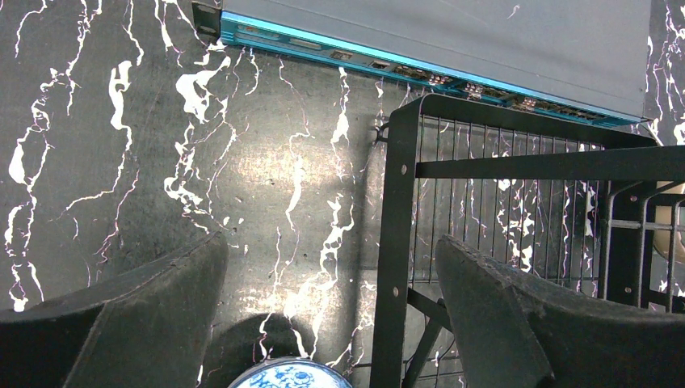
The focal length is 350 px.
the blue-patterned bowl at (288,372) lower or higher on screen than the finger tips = lower
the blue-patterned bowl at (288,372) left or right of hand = left
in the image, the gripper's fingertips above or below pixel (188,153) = below
